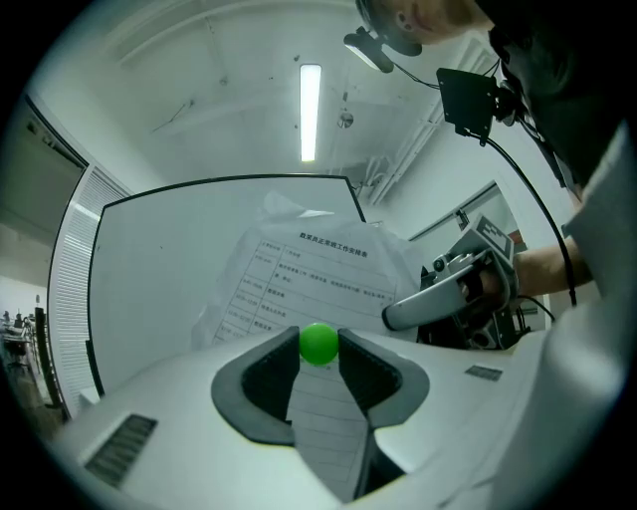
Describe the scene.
A fisheye view from a gripper looks up into a white room with a lit ceiling light and a large pale board. A printed sheet in a clear plastic cover stands in front of the board, and a small green ball shows between the gripper's dark jaws. On the right, a person in dark clothing leans in, with a hand on a handheld device.
How far off is the point near (318, 343) from whoever took this picture (m)?
approximately 0.104 m
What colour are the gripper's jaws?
Black and dark grey
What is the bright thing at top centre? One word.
Light
